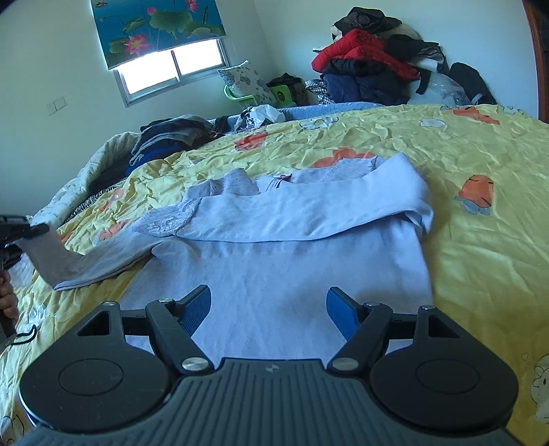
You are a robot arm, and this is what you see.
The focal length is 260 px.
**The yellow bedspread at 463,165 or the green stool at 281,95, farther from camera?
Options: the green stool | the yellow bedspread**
the green stool

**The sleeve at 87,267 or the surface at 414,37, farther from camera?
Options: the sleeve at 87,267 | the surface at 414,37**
the surface at 414,37

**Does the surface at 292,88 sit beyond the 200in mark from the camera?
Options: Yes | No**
No

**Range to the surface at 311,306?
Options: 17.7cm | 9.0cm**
17.7cm

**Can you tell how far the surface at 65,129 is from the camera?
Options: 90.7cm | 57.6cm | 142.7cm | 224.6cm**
142.7cm

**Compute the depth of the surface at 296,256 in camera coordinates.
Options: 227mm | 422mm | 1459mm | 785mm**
227mm

